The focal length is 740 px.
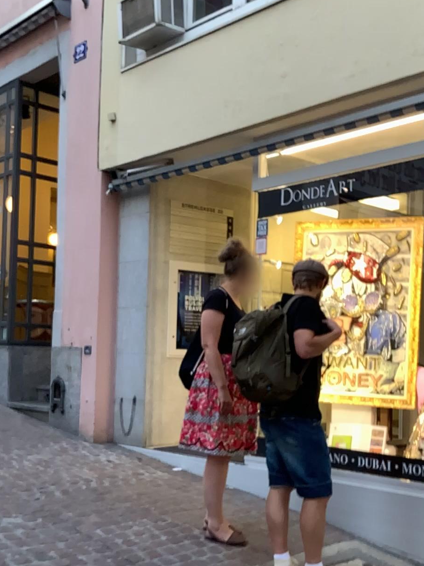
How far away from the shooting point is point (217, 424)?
420cm

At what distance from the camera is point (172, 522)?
4397 millimetres

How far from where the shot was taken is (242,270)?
14.6ft

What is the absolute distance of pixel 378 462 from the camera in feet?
15.0

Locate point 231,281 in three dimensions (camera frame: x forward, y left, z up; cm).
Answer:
(443, -12, 1)

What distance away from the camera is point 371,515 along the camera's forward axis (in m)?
4.44

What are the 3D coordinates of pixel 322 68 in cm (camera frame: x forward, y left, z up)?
(480, -70, 135)

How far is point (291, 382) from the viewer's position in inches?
144

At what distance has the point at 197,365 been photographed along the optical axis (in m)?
4.36

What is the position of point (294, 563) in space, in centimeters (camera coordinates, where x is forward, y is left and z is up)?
(373, -42, -144)

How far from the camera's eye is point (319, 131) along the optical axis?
4.87m

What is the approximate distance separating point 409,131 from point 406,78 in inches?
12.7

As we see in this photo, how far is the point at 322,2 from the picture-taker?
190 inches
